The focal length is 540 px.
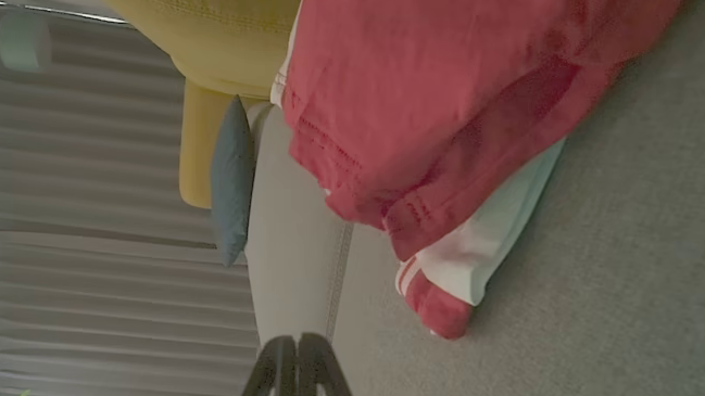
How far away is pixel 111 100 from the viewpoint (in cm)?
359.5

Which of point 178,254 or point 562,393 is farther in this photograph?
point 178,254

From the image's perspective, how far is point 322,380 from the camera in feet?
0.289

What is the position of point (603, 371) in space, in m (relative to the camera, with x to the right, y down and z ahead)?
(0.073, 0.051, 0.157)

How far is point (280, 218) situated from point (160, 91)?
118.06 inches

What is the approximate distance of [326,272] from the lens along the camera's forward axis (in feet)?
2.207

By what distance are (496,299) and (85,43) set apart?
3.873m

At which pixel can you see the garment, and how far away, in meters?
(466, 38), 0.174 meters

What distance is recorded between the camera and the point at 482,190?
18.8 centimetres

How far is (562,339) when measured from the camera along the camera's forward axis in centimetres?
17.4

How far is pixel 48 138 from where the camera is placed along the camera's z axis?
3541mm

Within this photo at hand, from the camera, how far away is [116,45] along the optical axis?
11.635 feet

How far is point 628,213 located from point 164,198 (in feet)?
12.686

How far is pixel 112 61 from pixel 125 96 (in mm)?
220

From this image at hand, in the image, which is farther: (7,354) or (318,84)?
(7,354)

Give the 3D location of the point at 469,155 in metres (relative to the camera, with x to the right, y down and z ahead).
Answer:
(0.038, -0.013, 0.189)

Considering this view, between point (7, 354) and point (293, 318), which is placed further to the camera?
point (7, 354)

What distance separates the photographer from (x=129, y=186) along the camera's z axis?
3703 millimetres
